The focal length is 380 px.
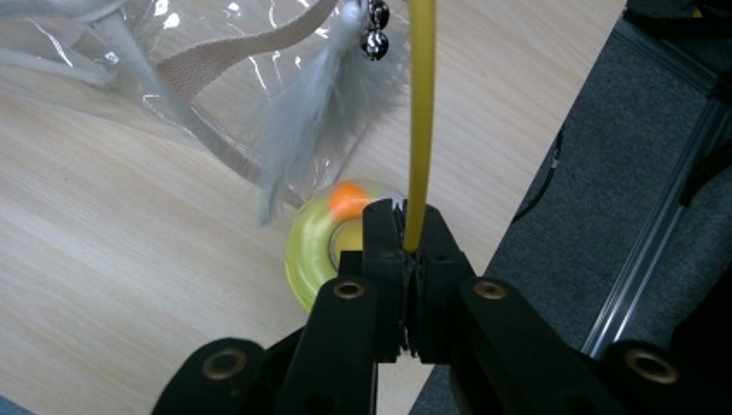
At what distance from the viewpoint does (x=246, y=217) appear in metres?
0.309

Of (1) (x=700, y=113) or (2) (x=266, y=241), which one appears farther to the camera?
(1) (x=700, y=113)

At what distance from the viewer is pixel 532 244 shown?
3.288 feet

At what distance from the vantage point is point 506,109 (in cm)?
34.3

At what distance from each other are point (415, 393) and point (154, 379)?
0.207 meters

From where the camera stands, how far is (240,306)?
0.990 feet

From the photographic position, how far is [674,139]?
42.24 inches

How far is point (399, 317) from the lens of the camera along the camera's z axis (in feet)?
0.284

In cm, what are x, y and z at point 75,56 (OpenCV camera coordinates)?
(-23.4, -12.1, 30.0)

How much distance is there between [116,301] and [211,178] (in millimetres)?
120

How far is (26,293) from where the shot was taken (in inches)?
11.23

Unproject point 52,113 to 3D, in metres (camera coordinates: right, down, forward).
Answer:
(-0.251, -0.075, 0.299)

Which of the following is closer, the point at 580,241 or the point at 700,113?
the point at 580,241

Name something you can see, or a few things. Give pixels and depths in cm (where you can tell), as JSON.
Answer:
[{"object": "bag", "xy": [173, 52]}, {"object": "yellow wand", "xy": [422, 111]}, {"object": "feather", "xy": [302, 121], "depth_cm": 31.6}]

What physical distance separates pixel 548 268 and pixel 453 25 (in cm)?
84.0

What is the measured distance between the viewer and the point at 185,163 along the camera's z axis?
1.007ft

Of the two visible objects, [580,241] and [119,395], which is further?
[580,241]

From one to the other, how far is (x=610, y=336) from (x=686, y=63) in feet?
2.720
